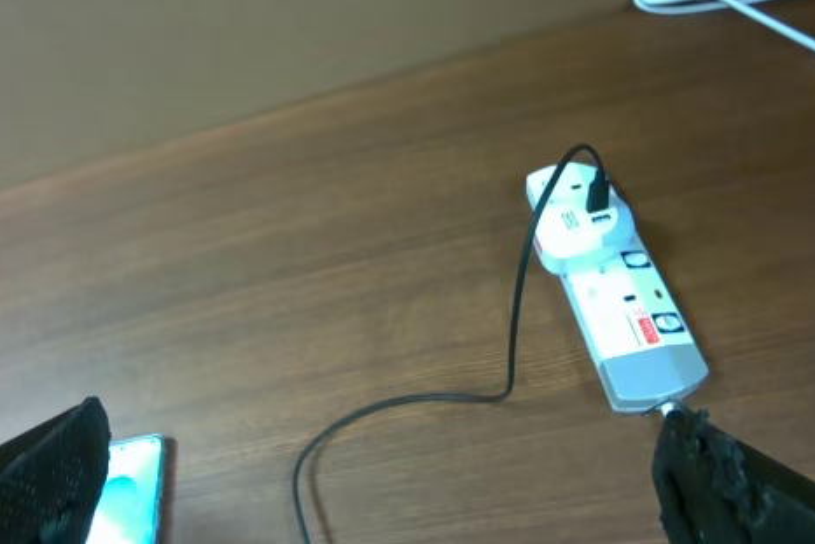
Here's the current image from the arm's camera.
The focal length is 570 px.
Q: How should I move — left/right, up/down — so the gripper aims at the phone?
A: left: 7.2 in, down: 11.1 in
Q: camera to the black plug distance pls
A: 15.7 in
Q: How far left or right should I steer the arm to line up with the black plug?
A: right: 6.0 in
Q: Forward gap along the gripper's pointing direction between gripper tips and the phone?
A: 8.1 in
